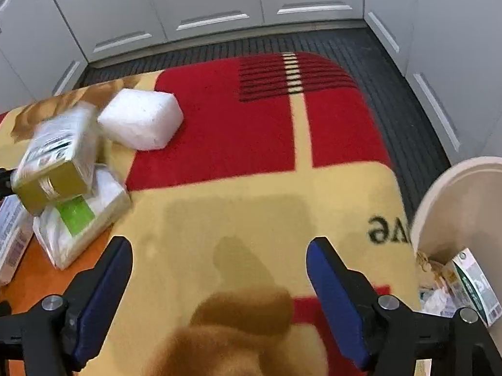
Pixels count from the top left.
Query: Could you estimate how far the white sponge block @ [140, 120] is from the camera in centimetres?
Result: 21.9 cm, roughly.
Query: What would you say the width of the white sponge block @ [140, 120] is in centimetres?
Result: Probably around 4.8 cm.
